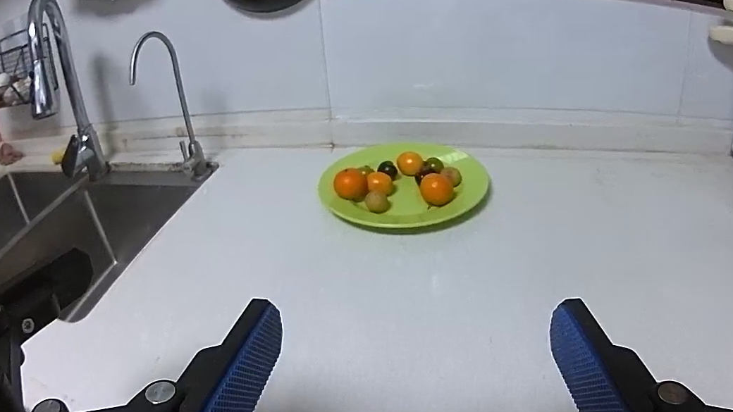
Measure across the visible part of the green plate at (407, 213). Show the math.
True size ≈ 22.0 cm
Edges: (318, 186), (489, 186)
Size in the image = 489 - 318 = 171 px
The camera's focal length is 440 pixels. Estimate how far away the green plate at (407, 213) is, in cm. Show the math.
Distance from the camera = focal length × true size / size in the image = 440 × 22.0 / 171 = 56.6 cm
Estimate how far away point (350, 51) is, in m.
0.645
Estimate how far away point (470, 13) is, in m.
0.598
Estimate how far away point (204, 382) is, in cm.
7.7
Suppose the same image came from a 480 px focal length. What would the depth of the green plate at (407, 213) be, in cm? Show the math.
Distance from the camera = focal length × true size / size in the image = 480 × 22.0 / 171 = 61.8 cm
